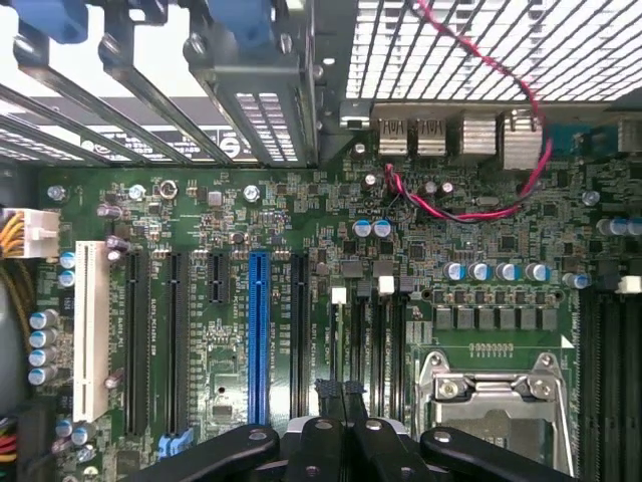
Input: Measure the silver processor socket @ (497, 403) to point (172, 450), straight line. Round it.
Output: 16 centimeters
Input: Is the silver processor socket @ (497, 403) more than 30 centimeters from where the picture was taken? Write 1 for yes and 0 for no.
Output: 0
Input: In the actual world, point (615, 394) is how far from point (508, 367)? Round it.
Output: 6 centimeters
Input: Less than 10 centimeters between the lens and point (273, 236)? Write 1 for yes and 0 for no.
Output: 0
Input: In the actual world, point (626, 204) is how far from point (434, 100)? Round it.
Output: 12 centimeters
